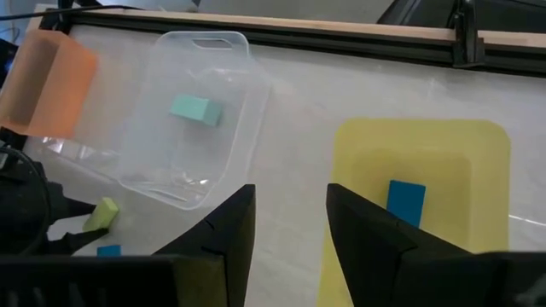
Does the surface at x=98, y=90 lie farther from the camera than the surface at x=373, y=140?
(a) No (b) Yes
(b) Yes
Check whether the surface at x=504, y=97 lies at a greater depth than the surface at x=197, y=35.
(a) Yes (b) No
(b) No
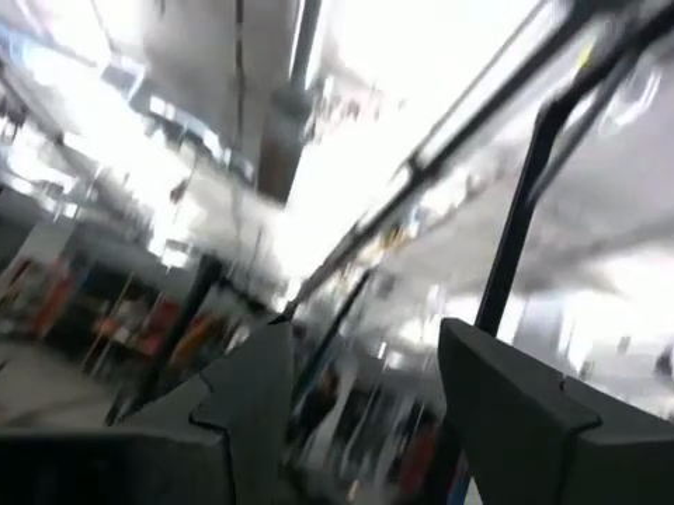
Does the surface at x=288, y=251 lie farther from the camera than the surface at x=457, y=35?
(a) Yes (b) No
(a) Yes
Check whether the surface at x=47, y=341 lies at a greater depth than the surface at x=619, y=199.
(a) No (b) Yes
(b) Yes
